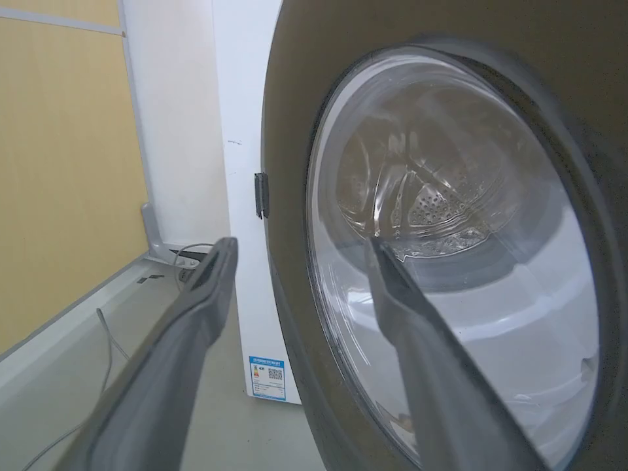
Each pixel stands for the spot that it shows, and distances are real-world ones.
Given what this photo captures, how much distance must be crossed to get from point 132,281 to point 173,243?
0.620ft

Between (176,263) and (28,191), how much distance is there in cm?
50.0

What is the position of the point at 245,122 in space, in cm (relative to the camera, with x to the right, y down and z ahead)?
(-9.1, -14.8, 41.4)

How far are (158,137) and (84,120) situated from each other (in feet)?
0.749

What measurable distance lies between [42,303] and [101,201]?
30.3 centimetres

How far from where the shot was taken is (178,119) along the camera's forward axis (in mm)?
956

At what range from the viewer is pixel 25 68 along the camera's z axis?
62.4cm

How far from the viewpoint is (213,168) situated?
3.313ft

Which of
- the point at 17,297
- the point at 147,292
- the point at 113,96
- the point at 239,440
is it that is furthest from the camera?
the point at 147,292

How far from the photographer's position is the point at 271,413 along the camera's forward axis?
64.5 cm

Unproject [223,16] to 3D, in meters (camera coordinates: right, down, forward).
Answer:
(-0.109, -0.262, 0.367)

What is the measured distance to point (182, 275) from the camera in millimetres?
1055

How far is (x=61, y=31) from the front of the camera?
2.244 feet

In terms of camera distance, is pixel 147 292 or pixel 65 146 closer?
pixel 65 146

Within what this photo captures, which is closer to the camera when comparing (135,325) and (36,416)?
(36,416)

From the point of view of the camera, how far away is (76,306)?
2.826 ft

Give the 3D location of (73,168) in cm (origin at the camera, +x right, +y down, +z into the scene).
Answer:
(-61.5, -17.1, 78.3)

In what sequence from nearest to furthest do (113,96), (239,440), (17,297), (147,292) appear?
(239,440), (17,297), (113,96), (147,292)

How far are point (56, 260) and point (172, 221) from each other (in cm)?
39.6

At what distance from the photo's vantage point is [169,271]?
44.64 inches

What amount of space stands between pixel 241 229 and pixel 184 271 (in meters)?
0.674

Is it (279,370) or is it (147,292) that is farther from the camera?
(147,292)

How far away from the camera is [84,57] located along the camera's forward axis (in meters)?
0.751
